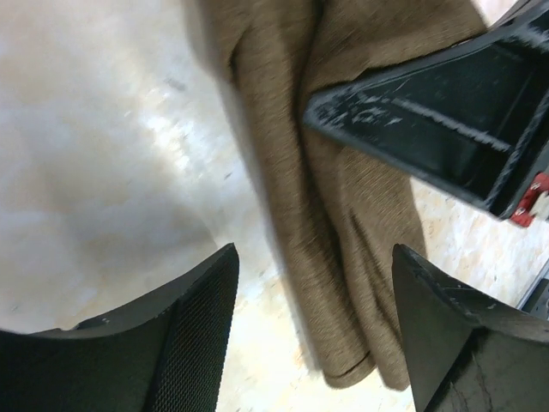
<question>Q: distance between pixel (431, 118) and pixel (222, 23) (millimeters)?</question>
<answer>86 millimetres</answer>
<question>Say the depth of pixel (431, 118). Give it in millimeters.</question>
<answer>138 millimetres</answer>
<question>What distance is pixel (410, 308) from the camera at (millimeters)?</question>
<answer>115 millimetres</answer>
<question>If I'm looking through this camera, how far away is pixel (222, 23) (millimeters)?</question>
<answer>138 millimetres</answer>
